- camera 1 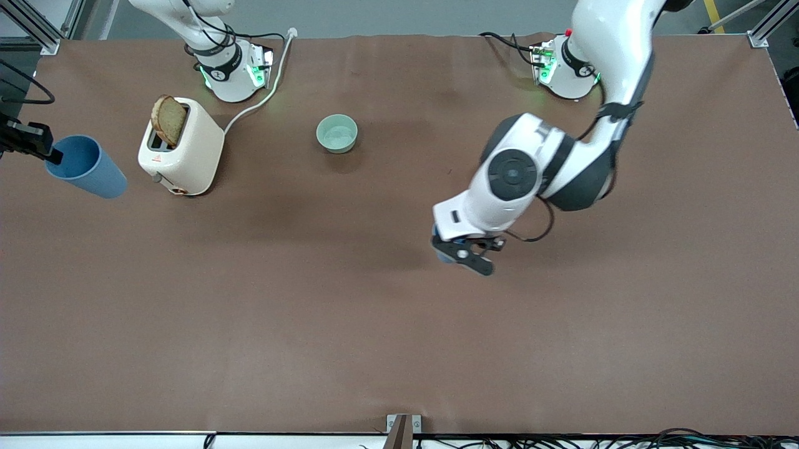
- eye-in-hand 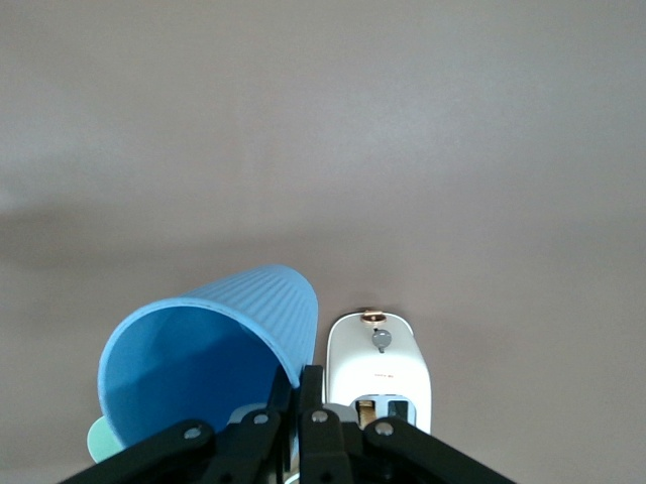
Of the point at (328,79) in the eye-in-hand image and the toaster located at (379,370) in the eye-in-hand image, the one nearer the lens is the toaster located at (379,370) in the eye-in-hand image.
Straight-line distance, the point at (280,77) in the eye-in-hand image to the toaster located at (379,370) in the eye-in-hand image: 17 in.
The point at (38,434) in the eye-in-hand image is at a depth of 28 in.
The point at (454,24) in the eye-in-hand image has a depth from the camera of 22 in.
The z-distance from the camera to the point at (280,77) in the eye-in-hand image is 23 in.
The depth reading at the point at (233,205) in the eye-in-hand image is 24 in.
